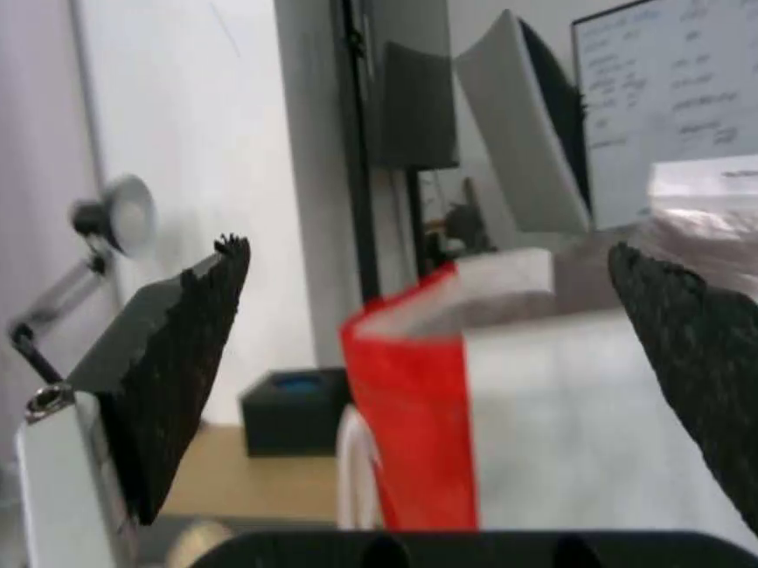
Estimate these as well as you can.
Please identify which of the bag seen at (513, 409) and the black box is nearest the camera.
The bag

Is the black box small enough across to fit a 500 mm opening? (Y/N)
Y

